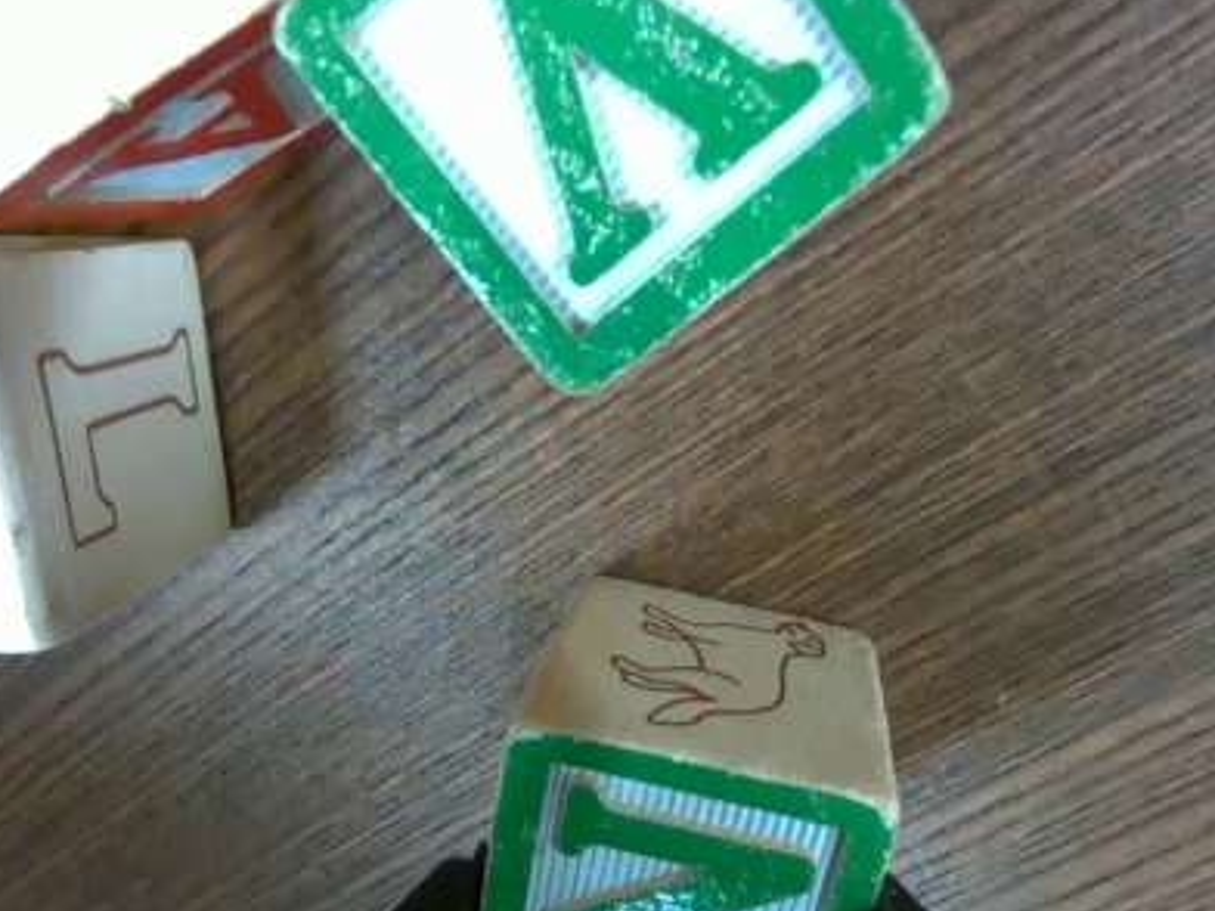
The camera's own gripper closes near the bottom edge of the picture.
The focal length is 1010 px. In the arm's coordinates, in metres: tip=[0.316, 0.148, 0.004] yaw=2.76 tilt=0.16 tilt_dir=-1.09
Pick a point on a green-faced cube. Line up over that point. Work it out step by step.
Green-faced cube: pixel (615, 131)
Spot straight below the gripper: (660, 906)
Offset right in the picture ≈ 0.000 m
Offset up in the picture ≈ 0.068 m
Picture right, in the arm's axes = (cos(yaw), sin(yaw)) = (cos(2.76), sin(2.76)) = (-0.928, 0.372)
Picture up, in the arm's axes = (-sin(yaw), cos(yaw)) = (-0.372, -0.928)
Move = offset right × picture right + offset up × picture up = 0.000 × (-0.928, 0.372) + 0.068 × (-0.372, -0.928) = (-0.025, -0.063) m
New position = tip + move = (0.316, 0.148) + (-0.025, -0.063) = (0.291, 0.085) m
Length of the move = √((-0.025)² + (-0.063)²) = 0.068 m
Already lined up (within 0.02 m)? 0.068 ≥ 0.02, so no
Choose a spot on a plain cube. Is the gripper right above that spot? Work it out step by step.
Plain cube: pixel (85, 103)
Spot straight below the gripper: (660, 906)
Offset right in the picture ≈ -0.034 m
Offset up in the picture ≈ 0.069 m
Picture right, in the arm's axes = (cos(yaw), sin(yaw)) = (cos(2.76), sin(2.76)) = (-0.928, 0.372)
Picture up, in the arm's axes = (-sin(yaw), cos(yaw)) = (-0.372, -0.928)
Move = offset right × picture right + offset up × picture up = -0.034 × (-0.928, 0.372) + 0.069 × (-0.372, -0.928) = (0.006, -0.077) m
New position = tip + move = (0.316, 0.148) + (0.006, -0.077) = (0.322, 0.071) m
Length of the move = √(0.006² + (-0.077)²) = 0.077 m
Lined up (within 0.02 m)? 0.077 ≥ 0.02, so no
